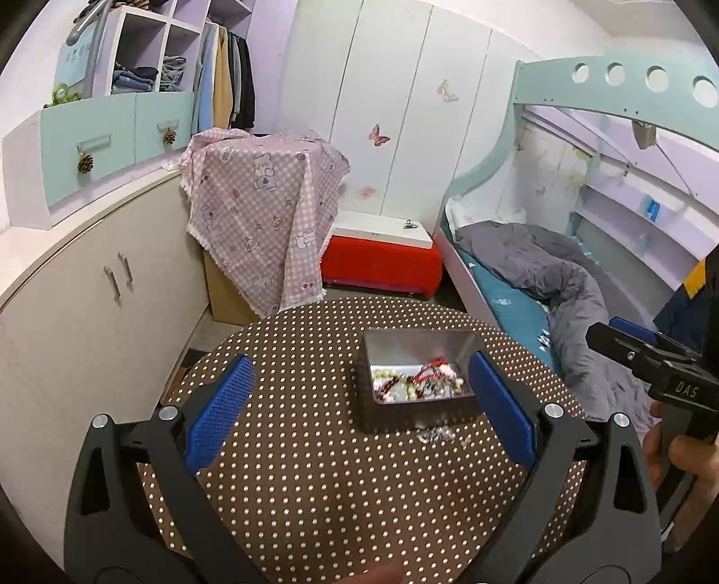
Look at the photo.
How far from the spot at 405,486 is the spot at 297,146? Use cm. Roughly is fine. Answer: 108 cm
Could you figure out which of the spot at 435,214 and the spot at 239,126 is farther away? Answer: The spot at 435,214
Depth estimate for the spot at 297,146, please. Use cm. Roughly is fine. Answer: 97 cm
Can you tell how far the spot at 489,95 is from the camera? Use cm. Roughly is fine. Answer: 129 cm
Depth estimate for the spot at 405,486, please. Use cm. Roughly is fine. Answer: 21 cm
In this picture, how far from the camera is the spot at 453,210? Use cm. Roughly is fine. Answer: 158 cm
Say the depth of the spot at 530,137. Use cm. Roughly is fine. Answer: 141 cm
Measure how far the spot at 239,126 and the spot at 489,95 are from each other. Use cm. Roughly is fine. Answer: 144 cm
